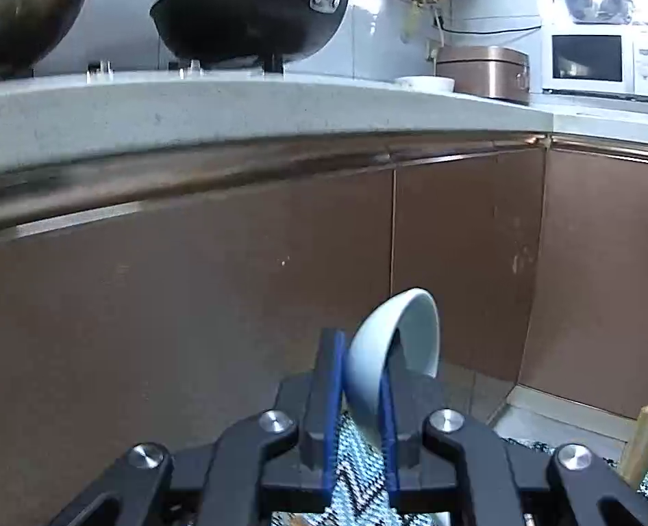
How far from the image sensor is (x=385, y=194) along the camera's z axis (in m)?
0.427

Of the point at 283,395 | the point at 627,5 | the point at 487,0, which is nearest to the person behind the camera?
the point at 283,395

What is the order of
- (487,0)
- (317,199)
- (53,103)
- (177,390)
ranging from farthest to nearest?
(487,0)
(317,199)
(177,390)
(53,103)

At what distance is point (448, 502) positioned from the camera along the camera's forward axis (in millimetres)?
68

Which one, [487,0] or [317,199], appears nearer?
[317,199]

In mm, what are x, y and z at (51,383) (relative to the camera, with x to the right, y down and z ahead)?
(-177, 80, 223)

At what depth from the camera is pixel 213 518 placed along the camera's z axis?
0.189ft

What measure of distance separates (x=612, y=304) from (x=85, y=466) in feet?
3.269

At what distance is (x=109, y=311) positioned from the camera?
248 millimetres

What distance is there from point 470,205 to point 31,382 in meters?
0.564

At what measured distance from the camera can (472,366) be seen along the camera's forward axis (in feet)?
2.423

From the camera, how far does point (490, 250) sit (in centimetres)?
67.0

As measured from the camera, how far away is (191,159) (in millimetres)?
266

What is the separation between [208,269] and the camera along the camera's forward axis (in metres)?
0.297

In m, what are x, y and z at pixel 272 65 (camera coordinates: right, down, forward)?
(-0.082, -0.295, 0.582)

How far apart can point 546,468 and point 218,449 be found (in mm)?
64

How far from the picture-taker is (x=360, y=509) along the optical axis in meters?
0.319

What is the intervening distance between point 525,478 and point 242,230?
0.890 feet

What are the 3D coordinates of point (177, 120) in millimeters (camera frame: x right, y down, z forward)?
(-95, -89, 245)

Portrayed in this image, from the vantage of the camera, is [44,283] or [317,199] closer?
[44,283]

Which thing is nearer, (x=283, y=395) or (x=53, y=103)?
(x=283, y=395)

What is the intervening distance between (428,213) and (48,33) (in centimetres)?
51.1

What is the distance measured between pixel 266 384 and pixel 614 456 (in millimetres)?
972
